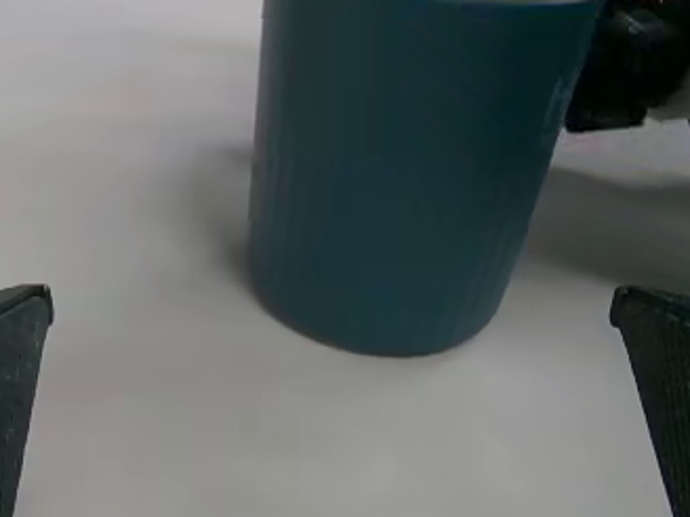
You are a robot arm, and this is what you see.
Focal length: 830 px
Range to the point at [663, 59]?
The depth is 0.27 m.
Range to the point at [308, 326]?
The depth is 0.23 m.
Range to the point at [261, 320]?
The depth is 0.24 m.
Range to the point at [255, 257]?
The depth is 0.24 m.
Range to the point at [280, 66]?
The depth is 0.20 m.
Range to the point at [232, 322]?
The depth is 0.23 m.
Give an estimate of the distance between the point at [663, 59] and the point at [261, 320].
Somewhere around 0.15 m.
